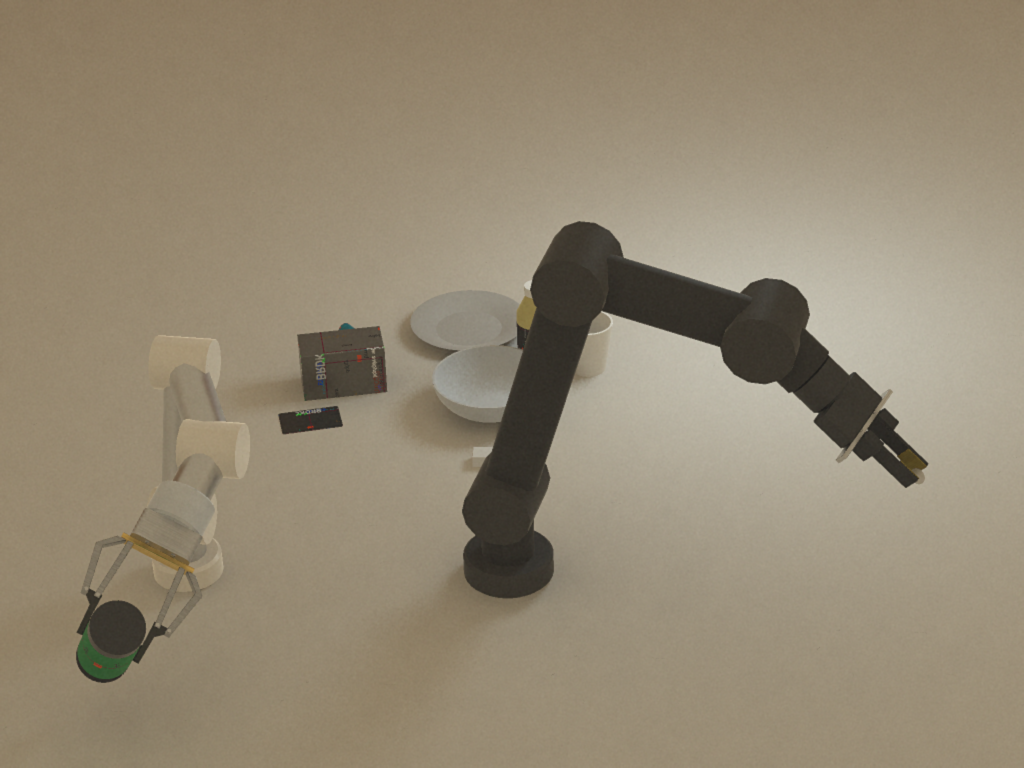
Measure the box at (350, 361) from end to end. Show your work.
Physical span ≈ 12.1 cm
Edges: (300, 367), (384, 358)
Span in pixels = √((384 - 300)² + (367 - 358)²) = 84 px
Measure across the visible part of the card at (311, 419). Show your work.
Physical span ≈ 8.6 cm
Edges: (280, 424), (340, 416)
Span in pixels = √((340 - 280)² + (424 - 416)²) = 61 px
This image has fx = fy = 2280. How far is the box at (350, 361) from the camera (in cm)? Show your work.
Depth = focal length × physical span / span in pixels = 2280 × 12.1 / 84 = 328.4 cm
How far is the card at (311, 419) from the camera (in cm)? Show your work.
Depth = focal length × physical span / span in pixels = 2280 × 8.6 / 61 = 321.4 cm
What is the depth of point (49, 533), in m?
3.01
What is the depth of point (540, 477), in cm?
282.1
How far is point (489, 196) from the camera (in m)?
3.77
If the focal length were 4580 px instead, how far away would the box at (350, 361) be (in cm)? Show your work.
Depth = focal length × physical span / span in pixels = 4580 × 12.1 / 84 = 659.7 cm
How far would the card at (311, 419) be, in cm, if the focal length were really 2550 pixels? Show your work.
Depth = focal length × physical span / span in pixels = 2550 × 8.6 / 61 = 359.5 cm
